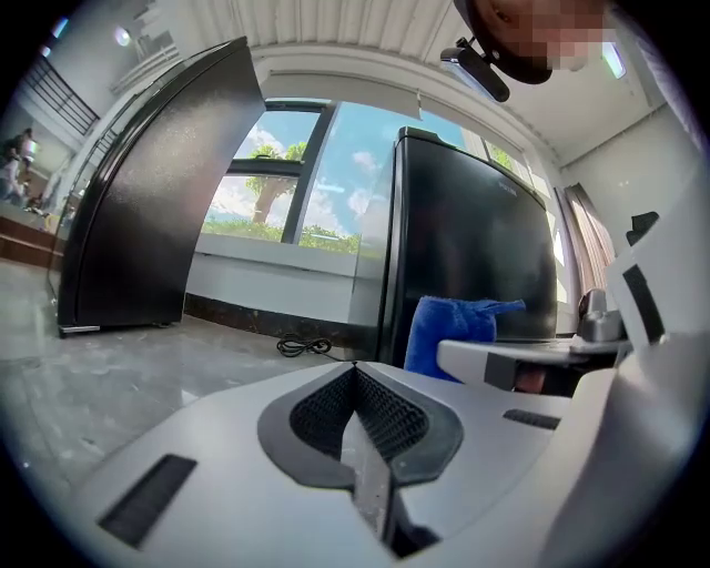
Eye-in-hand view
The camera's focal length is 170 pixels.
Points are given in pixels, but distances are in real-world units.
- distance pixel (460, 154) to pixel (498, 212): 11.8 cm
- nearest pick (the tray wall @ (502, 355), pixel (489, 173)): no tray wall visible
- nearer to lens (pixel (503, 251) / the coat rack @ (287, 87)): no coat rack in view
